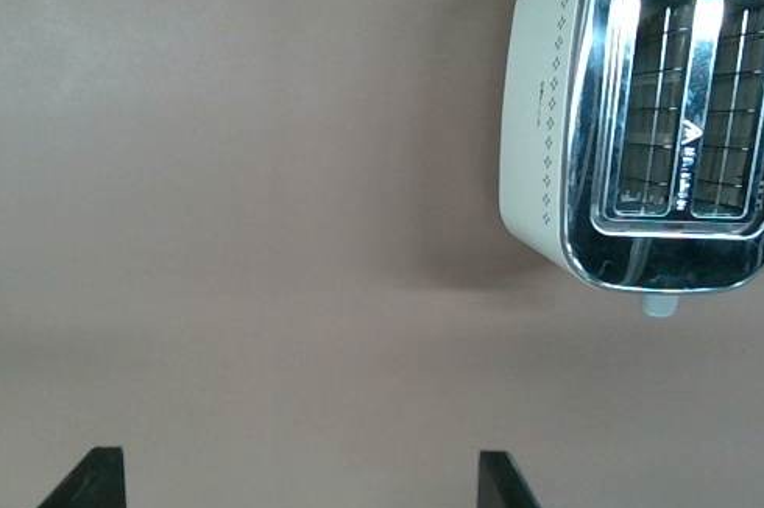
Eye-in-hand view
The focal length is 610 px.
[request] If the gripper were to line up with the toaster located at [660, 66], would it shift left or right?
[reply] right
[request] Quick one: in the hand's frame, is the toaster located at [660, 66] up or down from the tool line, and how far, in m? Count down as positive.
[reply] -0.149
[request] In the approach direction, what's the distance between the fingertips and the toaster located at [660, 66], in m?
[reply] 0.248
